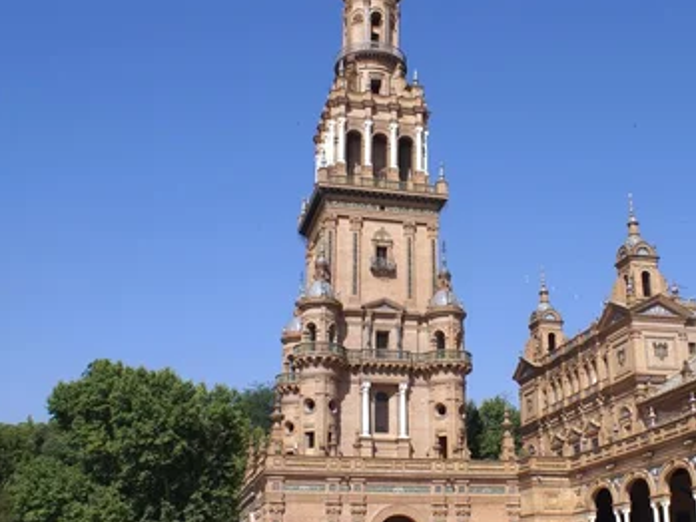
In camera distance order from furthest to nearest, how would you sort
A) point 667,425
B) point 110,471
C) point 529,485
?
point 110,471 > point 529,485 > point 667,425

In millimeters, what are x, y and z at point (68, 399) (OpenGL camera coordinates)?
(-18440, -9197, -66757)

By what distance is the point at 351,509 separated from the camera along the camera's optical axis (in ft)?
168

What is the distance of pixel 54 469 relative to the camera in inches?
2523

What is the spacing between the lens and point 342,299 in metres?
62.5

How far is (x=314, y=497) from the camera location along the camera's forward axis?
51.0 metres

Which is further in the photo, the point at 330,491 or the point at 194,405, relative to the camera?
the point at 194,405

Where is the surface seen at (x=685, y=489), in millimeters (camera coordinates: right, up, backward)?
(17532, -11910, -49650)

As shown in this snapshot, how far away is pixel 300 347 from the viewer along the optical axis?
59.2 meters

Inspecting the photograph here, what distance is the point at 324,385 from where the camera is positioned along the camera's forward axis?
5844 centimetres

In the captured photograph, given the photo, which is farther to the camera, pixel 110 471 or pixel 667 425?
pixel 110 471

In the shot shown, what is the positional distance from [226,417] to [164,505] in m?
7.28

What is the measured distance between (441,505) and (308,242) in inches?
979

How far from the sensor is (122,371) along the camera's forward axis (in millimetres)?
66236

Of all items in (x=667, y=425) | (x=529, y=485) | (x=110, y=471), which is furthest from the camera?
(x=110, y=471)

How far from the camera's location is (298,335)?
2738 inches

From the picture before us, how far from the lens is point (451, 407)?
2366 inches

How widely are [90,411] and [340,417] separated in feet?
55.5

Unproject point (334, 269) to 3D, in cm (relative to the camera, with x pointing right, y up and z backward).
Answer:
(-87, -58, -6310)

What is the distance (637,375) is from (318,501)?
22.1 metres

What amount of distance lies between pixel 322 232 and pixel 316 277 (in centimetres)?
505

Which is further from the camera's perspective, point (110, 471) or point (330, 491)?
point (110, 471)

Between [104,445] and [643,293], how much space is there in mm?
35753
